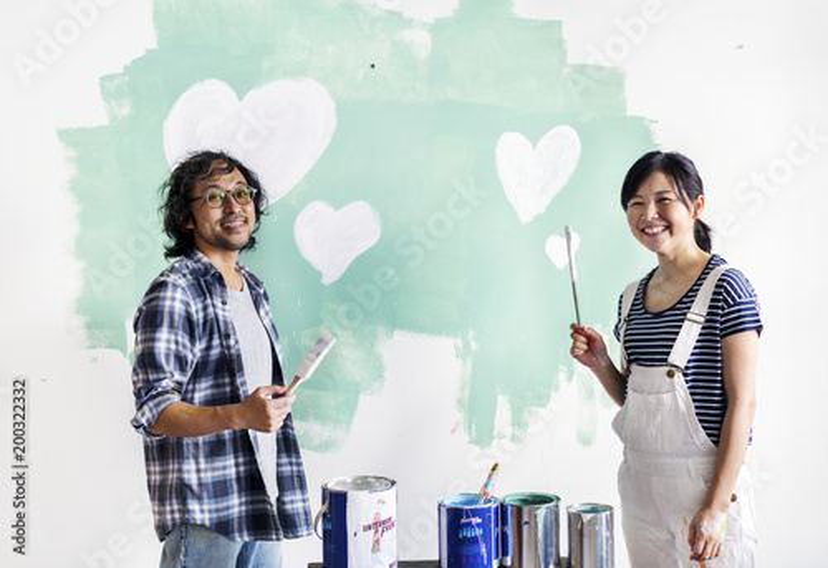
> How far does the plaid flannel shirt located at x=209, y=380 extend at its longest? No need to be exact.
0.7 m
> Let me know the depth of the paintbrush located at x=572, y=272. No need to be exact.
2.9 m
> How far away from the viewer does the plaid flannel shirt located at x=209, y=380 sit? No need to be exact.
2.7 m
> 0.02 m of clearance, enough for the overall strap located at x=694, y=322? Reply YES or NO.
NO
